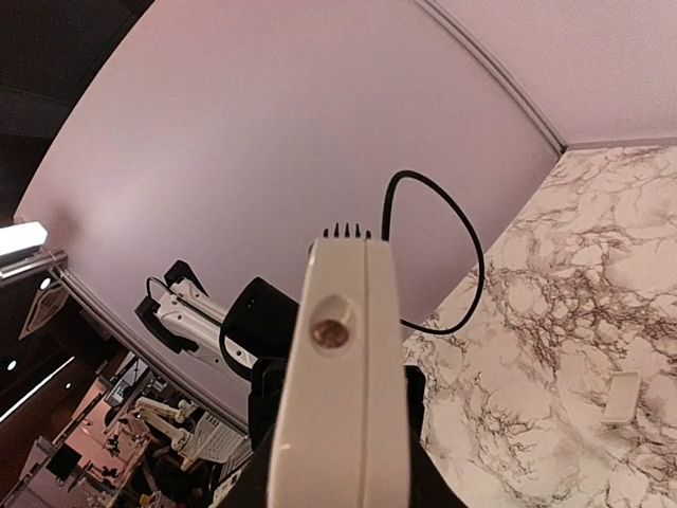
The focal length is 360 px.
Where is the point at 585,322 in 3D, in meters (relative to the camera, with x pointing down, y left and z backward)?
(0.088, -0.316, -0.370)

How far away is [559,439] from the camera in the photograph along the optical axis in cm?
29.3

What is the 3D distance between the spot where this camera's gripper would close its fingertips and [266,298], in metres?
0.192

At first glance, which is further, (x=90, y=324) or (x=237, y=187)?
(x=90, y=324)

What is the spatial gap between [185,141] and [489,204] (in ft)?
2.219

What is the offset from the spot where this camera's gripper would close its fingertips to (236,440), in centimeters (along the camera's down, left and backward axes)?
(53.2, 29.2, -90.5)

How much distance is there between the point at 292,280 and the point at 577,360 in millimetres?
567

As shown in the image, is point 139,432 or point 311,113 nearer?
point 311,113

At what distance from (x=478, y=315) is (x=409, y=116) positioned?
0.427 m

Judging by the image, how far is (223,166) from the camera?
2.369ft

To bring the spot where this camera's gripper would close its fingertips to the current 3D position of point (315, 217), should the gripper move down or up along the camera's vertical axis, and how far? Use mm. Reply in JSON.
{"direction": "up", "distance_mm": 121}

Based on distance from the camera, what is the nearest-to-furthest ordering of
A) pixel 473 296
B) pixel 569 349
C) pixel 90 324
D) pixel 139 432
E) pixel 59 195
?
pixel 569 349
pixel 473 296
pixel 59 195
pixel 90 324
pixel 139 432

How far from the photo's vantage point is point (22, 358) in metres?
3.646

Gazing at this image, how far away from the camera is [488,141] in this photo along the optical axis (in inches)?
29.12

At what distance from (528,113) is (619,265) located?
19.36 inches

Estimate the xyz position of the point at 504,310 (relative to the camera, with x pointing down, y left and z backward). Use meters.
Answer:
(0.094, -0.276, -0.531)

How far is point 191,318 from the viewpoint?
1.285ft

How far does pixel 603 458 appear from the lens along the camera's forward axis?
0.765 feet

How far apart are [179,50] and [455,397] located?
852mm

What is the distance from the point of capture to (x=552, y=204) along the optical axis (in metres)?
0.598

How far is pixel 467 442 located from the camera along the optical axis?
15.69 inches

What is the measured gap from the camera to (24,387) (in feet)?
12.073

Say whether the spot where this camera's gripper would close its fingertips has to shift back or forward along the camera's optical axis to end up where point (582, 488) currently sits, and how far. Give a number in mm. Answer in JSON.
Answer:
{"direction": "forward", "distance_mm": 136}

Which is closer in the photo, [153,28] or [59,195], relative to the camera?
[153,28]

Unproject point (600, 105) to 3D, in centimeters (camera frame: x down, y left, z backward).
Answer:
(-27.4, -50.8, -51.7)

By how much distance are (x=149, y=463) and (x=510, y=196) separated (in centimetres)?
365.5

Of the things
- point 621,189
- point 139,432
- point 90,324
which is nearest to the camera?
point 621,189
